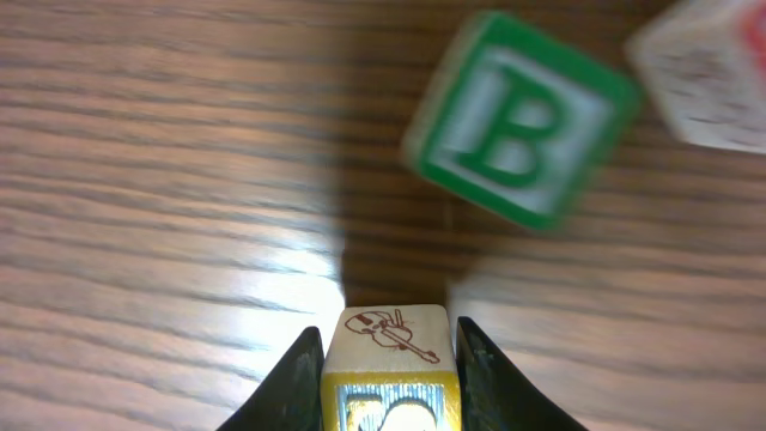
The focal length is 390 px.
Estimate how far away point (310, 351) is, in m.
0.080
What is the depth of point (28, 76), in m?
0.102
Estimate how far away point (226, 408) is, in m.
0.126
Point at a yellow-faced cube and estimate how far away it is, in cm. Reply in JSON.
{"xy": [389, 372], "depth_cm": 8.1}
